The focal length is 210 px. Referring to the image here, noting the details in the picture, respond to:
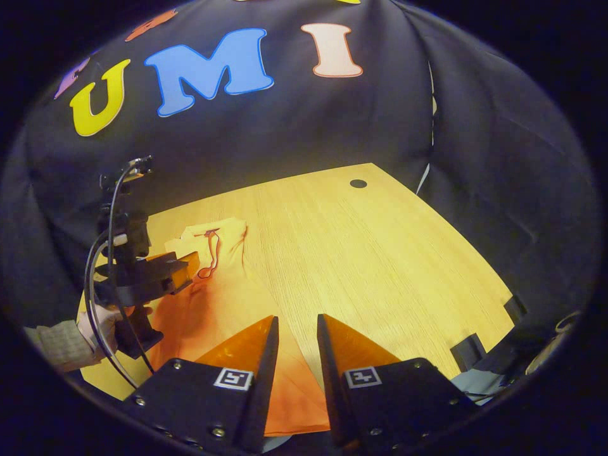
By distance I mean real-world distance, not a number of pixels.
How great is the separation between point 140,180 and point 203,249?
43.5cm

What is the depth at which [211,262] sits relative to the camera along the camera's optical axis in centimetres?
39.6

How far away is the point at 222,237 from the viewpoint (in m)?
0.46

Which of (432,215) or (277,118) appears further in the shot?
(277,118)

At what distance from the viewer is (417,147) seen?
2.180 feet

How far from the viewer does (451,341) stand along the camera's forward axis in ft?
0.68

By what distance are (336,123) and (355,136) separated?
0.307 feet

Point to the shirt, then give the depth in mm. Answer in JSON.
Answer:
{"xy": [221, 297], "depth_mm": 327}

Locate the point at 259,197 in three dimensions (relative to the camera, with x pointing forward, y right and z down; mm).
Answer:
(622, -140, -108)

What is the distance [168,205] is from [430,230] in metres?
0.84

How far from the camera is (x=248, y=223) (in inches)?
20.44

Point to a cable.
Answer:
(89, 293)

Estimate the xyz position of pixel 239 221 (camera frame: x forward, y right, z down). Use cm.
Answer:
(49.9, -16.4, -1.8)

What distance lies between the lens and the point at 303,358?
236 millimetres

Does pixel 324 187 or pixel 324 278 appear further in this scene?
pixel 324 187

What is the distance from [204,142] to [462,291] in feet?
2.63

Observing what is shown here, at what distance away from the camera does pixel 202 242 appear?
1.493ft

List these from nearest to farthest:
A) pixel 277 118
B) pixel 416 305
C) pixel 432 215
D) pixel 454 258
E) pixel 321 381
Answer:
1. pixel 321 381
2. pixel 416 305
3. pixel 454 258
4. pixel 432 215
5. pixel 277 118

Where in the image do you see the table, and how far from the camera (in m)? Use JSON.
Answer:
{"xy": [367, 253], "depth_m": 0.388}

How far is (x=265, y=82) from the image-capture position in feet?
1.50
